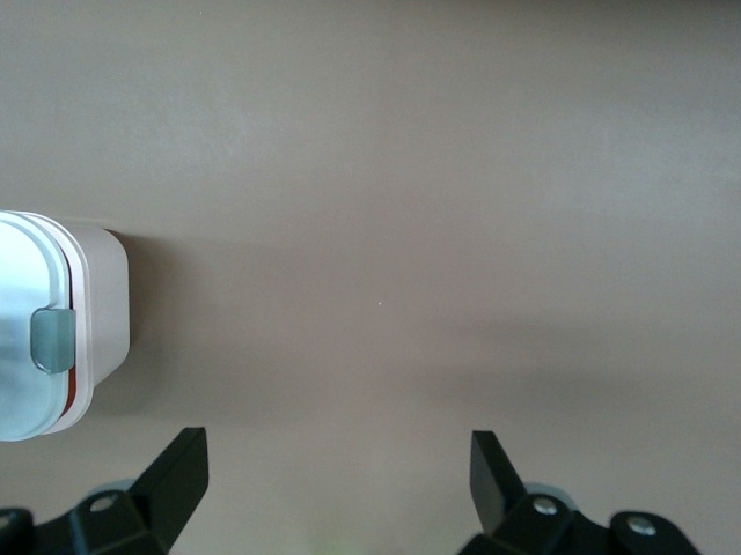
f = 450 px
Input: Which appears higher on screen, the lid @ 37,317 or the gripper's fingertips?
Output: The lid @ 37,317
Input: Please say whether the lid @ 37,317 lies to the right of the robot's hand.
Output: No
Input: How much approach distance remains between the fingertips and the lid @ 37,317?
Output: About 0.272 m
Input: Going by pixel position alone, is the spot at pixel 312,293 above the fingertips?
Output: Yes
